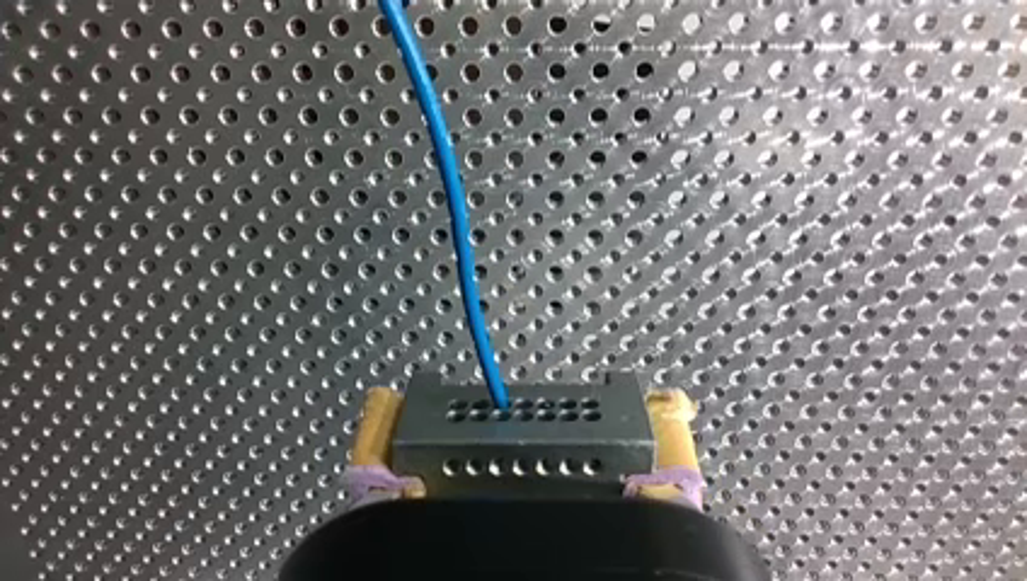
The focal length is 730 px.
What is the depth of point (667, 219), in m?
0.36
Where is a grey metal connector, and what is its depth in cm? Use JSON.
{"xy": [519, 429], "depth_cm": 11.2}
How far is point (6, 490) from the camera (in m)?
0.47
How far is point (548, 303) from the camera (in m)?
0.39
